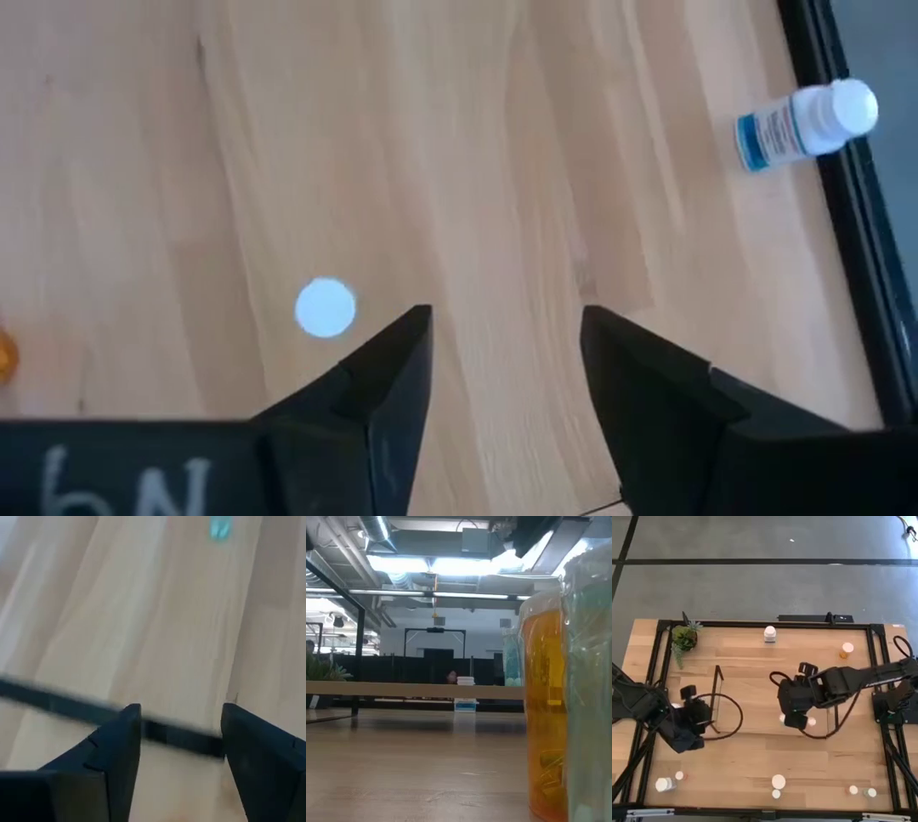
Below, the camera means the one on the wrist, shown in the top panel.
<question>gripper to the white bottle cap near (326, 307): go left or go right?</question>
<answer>The white bottle cap near (326, 307)? left.</answer>
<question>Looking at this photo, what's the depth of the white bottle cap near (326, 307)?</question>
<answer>Maybe 21.0 cm.</answer>
